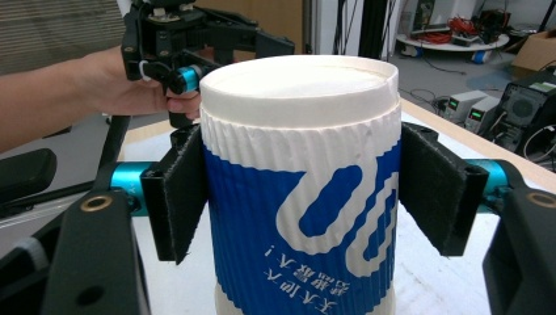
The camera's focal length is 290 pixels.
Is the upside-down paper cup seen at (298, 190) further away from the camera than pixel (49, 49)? No
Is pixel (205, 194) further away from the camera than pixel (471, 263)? No
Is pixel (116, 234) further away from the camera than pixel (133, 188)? No
